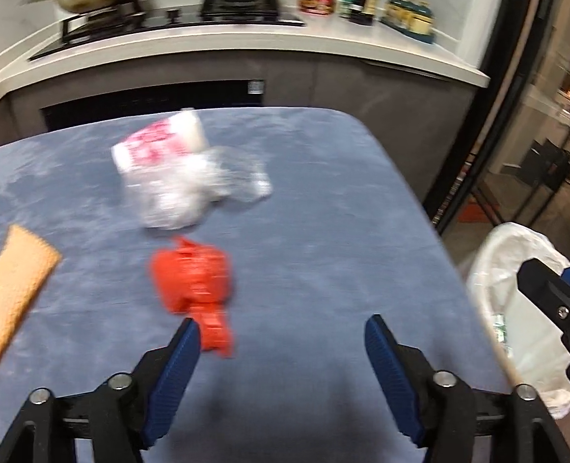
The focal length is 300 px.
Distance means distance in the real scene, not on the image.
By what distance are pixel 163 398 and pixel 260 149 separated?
32.3cm

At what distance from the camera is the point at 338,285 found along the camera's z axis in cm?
24.7

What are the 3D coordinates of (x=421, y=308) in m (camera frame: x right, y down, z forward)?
(0.120, 0.067, 0.241)

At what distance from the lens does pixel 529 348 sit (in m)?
0.351

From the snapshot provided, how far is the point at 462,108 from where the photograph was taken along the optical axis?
2.502ft

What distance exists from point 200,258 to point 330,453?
15.8 centimetres

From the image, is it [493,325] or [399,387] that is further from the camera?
[493,325]

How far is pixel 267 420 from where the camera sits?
0.561 feet

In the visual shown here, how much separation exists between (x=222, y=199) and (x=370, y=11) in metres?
0.893

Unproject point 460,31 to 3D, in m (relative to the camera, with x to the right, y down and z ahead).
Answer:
(0.561, -0.643, 0.684)

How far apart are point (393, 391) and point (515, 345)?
49.0cm

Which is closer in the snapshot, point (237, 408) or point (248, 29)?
point (237, 408)

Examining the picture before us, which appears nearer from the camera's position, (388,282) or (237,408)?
(237,408)

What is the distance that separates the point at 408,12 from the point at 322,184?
911 mm

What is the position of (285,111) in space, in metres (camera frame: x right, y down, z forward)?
(0.002, -0.182, 0.435)

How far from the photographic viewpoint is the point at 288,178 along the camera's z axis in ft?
1.077

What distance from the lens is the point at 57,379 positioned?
157mm

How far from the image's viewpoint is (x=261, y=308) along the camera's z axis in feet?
0.738

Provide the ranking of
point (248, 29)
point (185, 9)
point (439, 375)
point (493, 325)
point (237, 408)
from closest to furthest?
point (439, 375), point (237, 408), point (493, 325), point (248, 29), point (185, 9)

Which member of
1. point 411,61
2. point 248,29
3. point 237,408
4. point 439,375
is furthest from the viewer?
point 411,61

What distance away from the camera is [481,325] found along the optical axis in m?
0.236

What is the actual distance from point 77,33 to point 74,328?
34.75 inches

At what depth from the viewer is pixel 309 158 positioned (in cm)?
35.7
